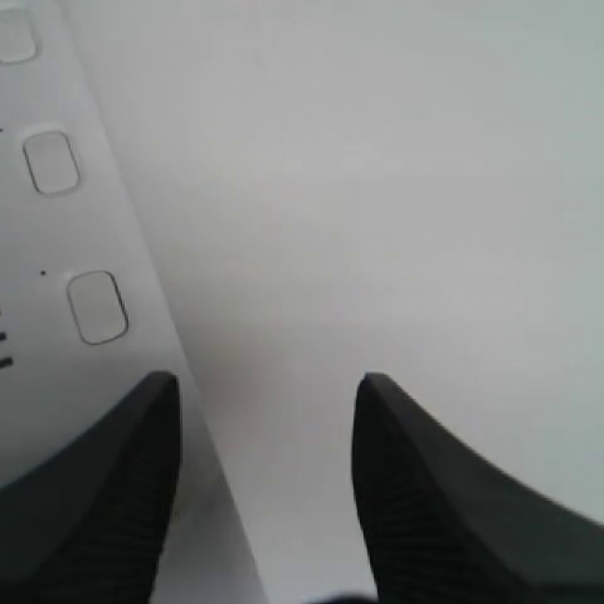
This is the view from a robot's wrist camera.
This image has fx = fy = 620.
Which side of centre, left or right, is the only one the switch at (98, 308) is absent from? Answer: Right
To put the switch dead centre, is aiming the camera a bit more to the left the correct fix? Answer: Yes
